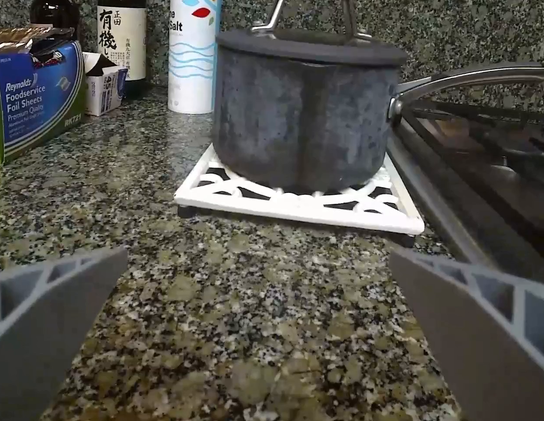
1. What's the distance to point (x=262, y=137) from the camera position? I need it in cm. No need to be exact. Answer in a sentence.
The distance between the lens and point (x=262, y=137) is 30 cm.
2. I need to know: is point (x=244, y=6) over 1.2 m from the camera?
no
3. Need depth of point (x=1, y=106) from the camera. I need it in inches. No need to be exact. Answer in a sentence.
The camera sees point (x=1, y=106) at a depth of 13 in.
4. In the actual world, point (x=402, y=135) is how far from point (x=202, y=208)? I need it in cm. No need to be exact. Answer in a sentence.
Going straight from point (x=402, y=135) to point (x=202, y=208) covers 31 cm.
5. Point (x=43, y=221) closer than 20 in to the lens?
yes
